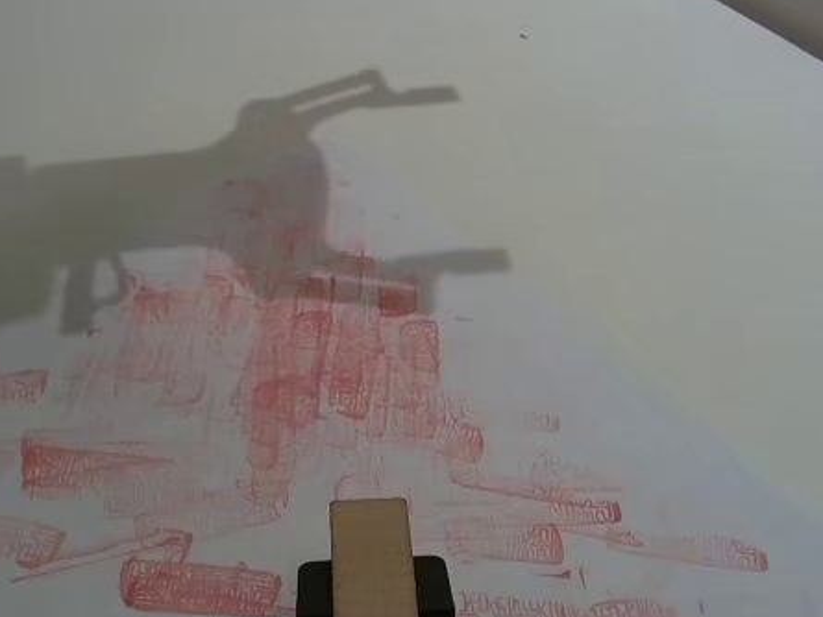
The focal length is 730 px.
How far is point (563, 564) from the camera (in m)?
0.192
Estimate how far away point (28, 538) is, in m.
0.193
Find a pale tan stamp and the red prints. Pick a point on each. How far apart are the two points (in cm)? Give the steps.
Pale tan stamp: pixel (370, 568), depth: about 15.2 cm
Red prints: pixel (206, 588), depth: about 18.6 cm
Offset across the image: about 4.3 cm
Depth offset = 18.6 - 15.2 = 3.4 cm
Straight-line distance = sqrt(offset across the image^2 + depth offset^2) = sqrt(4.3^2 + 3.4^2) = 5.5 cm
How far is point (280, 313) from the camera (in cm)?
23.9
